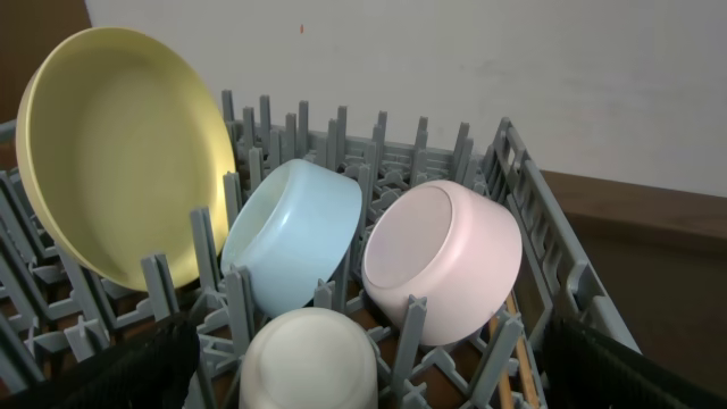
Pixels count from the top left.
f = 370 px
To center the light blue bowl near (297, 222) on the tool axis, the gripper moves 41 mm left and 36 mm down.
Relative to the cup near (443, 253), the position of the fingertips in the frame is lower.
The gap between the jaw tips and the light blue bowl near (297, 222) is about 137 mm.
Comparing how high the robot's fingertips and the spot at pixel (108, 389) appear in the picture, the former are higher.
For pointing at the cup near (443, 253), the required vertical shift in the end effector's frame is down.
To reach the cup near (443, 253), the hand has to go right.
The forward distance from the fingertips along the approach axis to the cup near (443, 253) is 109 mm.
